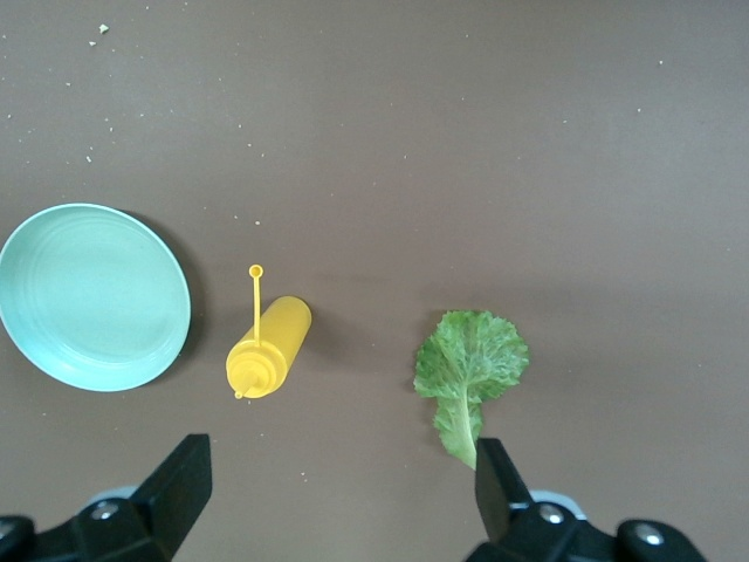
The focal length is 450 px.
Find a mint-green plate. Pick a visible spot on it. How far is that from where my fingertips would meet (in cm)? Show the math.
Where the fingertips would meet: pixel (347, 447), depth ≈ 16.4 cm
Mint-green plate: pixel (95, 295), depth ≈ 48.0 cm
Ahead = object depth - fingertip depth = 48.0 - 16.4 = 31.6 cm
Right of the fingertips ≈ -29.1 cm
Down from the fingertips ≈ -4.6 cm
Straight-line distance = √(ahead² + right² + down²) = √(31.6² + (-29.1)² + (-4.6)²) = 43.2 cm
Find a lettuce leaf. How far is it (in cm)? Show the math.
Position in the image: (472, 360)
Edge pixels: (437, 427), (493, 317)
Size in the image = √((493 - 437)² + (427 - 317)²) = 123 px
True size ≈ 13.5 cm
Distance = focal length × true size / size in the image = 450 × 13.5 / 123 = 49.4 cm
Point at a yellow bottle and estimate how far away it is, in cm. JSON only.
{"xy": [259, 363], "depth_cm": 33.8}
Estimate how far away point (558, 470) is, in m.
0.529
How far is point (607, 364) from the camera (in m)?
0.499
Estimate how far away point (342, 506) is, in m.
0.542
